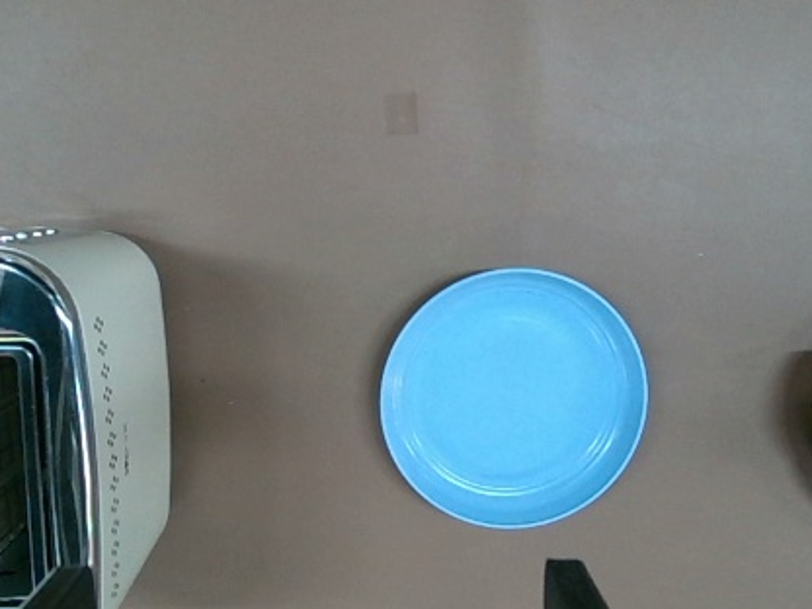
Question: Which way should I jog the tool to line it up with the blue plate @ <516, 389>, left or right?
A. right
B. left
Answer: A

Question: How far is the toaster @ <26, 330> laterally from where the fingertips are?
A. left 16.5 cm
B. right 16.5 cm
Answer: A

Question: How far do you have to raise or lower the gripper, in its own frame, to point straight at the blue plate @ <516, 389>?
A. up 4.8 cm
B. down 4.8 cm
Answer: B

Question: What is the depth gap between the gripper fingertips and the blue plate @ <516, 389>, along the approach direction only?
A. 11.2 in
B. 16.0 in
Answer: B

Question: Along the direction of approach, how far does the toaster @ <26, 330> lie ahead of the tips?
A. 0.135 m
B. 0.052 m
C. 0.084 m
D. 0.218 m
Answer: D

